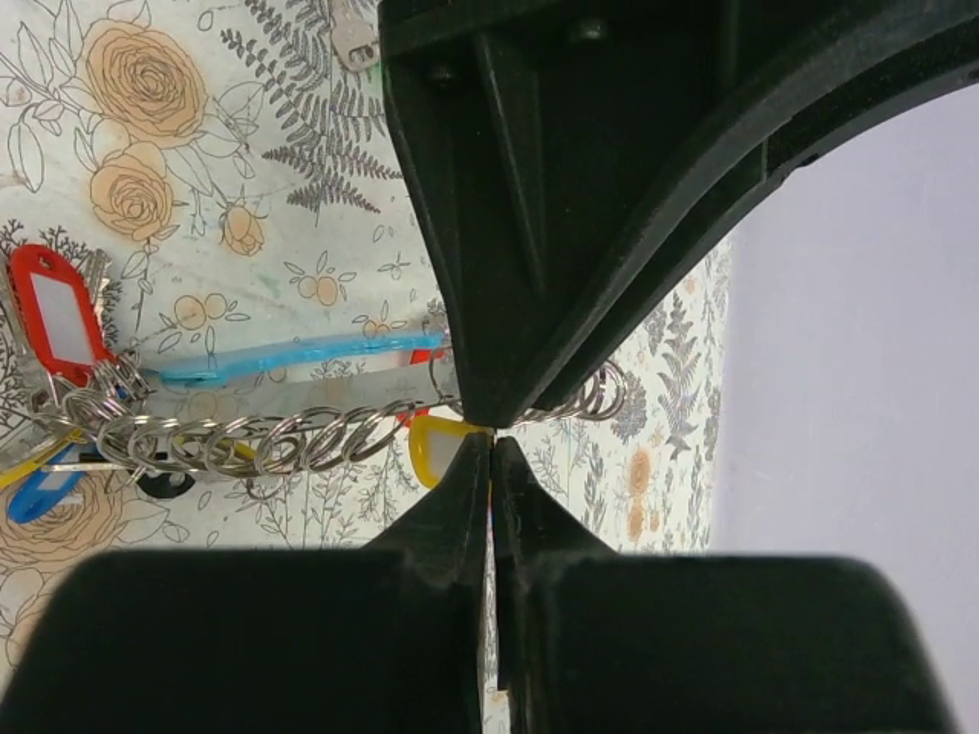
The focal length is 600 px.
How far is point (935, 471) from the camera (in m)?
0.540
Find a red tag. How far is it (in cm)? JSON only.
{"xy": [58, 320], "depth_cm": 18.2}
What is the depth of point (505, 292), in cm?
12.2
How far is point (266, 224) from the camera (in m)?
0.240
